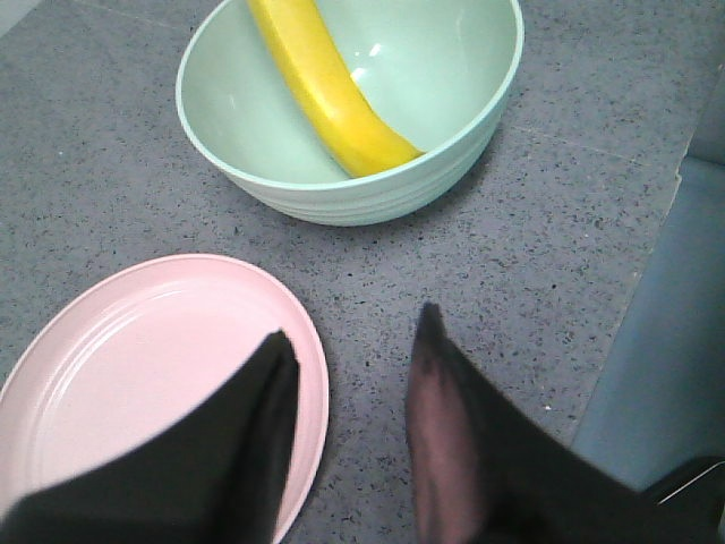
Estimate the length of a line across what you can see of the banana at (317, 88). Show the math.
Physical size ≈ 3.8 cm
Edges: (297, 103), (346, 68)
Size in the image = √((346 - 297)² + (103 - 68)²) = 60 px
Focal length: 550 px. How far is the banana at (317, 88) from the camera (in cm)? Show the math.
Depth = focal length · physical size / size in the image = 550 · 3.8 / 60 = 34.8 cm
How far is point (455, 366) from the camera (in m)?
0.100
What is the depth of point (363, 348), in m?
0.320
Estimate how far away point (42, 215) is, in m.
0.432
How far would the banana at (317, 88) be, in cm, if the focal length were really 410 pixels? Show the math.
Depth = focal length · physical size / size in the image = 410 · 3.8 / 60 = 26.0 cm
